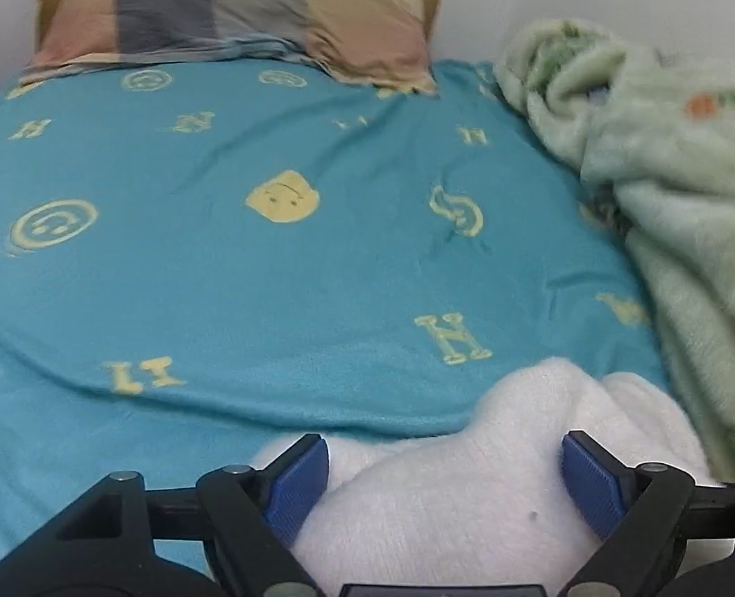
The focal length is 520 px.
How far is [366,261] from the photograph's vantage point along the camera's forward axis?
427 millimetres

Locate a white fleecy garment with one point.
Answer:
(481,491)

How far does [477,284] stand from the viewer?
43.2cm

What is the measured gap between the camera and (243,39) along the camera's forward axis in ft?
2.529

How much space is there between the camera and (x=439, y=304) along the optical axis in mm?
400

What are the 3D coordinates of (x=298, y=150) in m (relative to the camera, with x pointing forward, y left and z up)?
(0.561, 0.079, 0.165)

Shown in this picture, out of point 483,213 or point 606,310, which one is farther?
point 483,213

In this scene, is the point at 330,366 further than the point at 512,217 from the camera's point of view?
No

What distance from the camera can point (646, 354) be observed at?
38.9 centimetres

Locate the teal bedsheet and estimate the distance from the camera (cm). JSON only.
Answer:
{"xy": [230, 267], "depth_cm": 38.7}

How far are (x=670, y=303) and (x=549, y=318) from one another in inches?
4.11

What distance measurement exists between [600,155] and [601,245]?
0.101 m

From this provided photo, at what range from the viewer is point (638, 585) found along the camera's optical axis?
5.6cm

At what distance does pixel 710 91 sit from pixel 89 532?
23.66 inches

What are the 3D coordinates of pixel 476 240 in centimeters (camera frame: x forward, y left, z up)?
(48.6, -10.3, 5.6)

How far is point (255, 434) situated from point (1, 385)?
168 millimetres

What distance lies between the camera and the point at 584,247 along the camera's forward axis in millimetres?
518

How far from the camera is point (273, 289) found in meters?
0.377

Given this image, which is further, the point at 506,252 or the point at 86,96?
the point at 86,96
